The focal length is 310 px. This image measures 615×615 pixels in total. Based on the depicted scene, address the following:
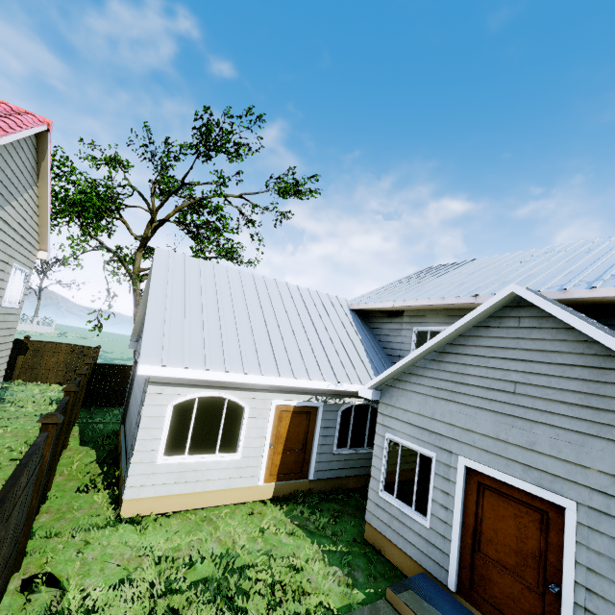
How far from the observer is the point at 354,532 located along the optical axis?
7.49m

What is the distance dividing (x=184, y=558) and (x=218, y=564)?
65 centimetres

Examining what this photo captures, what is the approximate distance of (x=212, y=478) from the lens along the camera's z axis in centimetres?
758

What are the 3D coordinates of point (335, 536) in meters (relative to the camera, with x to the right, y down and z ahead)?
(0.66, 5.37, 7.20)

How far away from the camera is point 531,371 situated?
5.05 metres

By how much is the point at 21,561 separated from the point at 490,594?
760 centimetres

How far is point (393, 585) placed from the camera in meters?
5.42

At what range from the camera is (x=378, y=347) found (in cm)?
1188

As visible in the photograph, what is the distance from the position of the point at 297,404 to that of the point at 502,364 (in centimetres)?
537

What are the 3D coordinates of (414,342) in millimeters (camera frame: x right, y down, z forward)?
(3751, 1228, 10766)

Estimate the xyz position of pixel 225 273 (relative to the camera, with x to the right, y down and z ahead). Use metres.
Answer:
(-2.84, -1.18, 10.62)

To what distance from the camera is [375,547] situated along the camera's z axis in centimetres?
693

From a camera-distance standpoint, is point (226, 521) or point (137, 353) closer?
point (226, 521)

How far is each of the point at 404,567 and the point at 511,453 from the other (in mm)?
3431

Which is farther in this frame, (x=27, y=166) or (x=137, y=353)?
(x=137, y=353)

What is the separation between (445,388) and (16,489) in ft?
22.3

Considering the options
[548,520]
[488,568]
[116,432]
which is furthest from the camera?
[116,432]

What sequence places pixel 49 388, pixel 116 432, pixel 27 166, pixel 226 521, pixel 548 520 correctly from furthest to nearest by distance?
pixel 49 388 > pixel 116 432 > pixel 27 166 > pixel 226 521 > pixel 548 520

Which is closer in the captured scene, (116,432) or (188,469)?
(188,469)

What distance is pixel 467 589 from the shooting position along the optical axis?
17.2 feet

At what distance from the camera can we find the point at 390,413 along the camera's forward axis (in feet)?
23.9

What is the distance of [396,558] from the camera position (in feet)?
21.1

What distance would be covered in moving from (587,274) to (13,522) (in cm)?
1172
